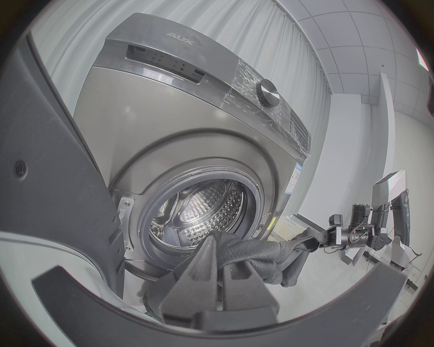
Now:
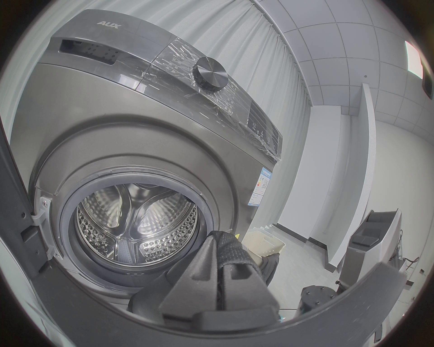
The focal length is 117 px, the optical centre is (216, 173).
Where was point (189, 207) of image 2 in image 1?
[226, 194]
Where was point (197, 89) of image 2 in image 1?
[261, 107]
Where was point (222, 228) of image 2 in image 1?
[264, 212]
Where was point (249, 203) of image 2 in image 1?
[285, 191]
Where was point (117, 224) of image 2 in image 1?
[162, 214]
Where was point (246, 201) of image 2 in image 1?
[283, 190]
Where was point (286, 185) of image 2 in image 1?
[308, 176]
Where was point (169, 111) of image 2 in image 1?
[243, 125]
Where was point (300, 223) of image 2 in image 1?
[320, 214]
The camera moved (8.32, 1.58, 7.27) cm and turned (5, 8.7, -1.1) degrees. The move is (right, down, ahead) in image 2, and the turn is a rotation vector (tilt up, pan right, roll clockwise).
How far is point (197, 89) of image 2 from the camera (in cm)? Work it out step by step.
In image 1: (261, 107)
Lens distortion: too large to triangulate
Depth ≈ 14.7 cm
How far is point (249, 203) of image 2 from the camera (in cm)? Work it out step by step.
In image 1: (285, 191)
Lens distortion: too large to triangulate
Depth ≈ 30.8 cm
